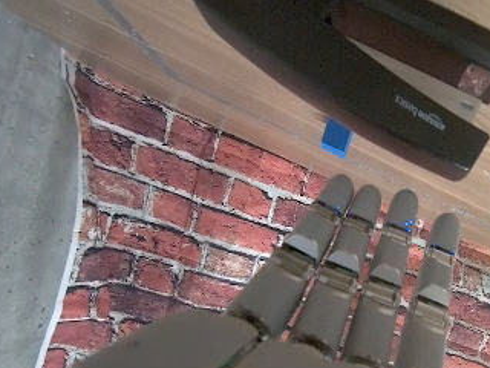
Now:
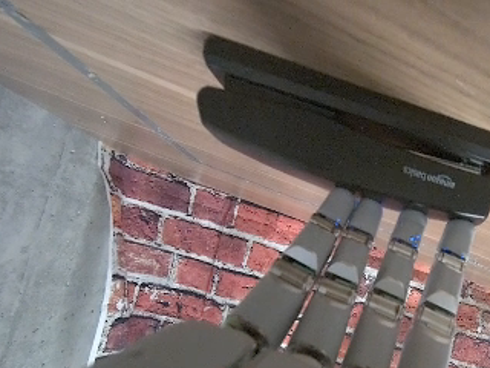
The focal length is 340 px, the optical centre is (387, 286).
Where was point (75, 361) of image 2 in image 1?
[45, 291]
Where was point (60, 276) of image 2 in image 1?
[24, 198]
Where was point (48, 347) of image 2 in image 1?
[15, 273]
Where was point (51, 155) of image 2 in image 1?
[5, 55]
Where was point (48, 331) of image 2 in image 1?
[14, 257]
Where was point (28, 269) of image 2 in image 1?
out of view
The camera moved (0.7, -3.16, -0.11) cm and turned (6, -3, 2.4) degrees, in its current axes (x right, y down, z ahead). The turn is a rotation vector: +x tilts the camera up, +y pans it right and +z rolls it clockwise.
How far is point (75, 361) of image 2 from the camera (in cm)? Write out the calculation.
Match in image 1: (45, 291)
Lens distortion: small, but non-square pixels can throw off triangulation
Depth ≈ 65.5 cm
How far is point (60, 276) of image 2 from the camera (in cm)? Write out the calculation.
Match in image 1: (24, 198)
Lens distortion: small, but non-square pixels can throw off triangulation
Depth ≈ 58.2 cm
